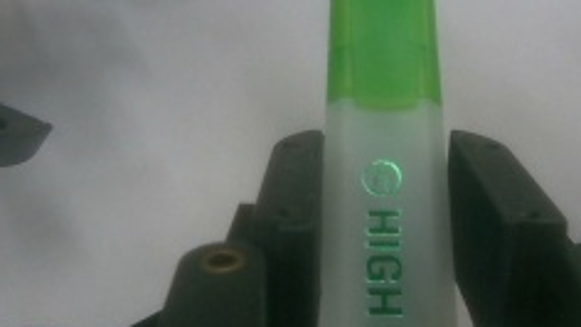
**Question:** What's the spatial distance between the surface at x=547, y=70 and the green-capped highlighter @ x=382, y=212? Answer in centimetres.
**Answer:** 12.6

**Question:** How far away does the surface at x=55, y=320 sit from the point where this was shot? Answer in centimetres.
**Answer:** 16.3

**Question:** How far apart are the surface at x=400, y=325 and the surface at x=225, y=55 in real space, point to point? Answer in centimetres.
**Answer:** 14.8

**Question:** How far into the scene is the green-capped highlighter @ x=382, y=212, counting from the camera? Answer in centimetres.
**Answer:** 8.5

**Question:** What distance is there between the surface at x=390, y=109 and the surface at x=55, y=320? Answer in centimetres.
**Answer:** 12.3

**Question:** Is the surface at x=328, y=193 set back farther from the camera than the surface at x=225, y=55?
**Answer:** No.

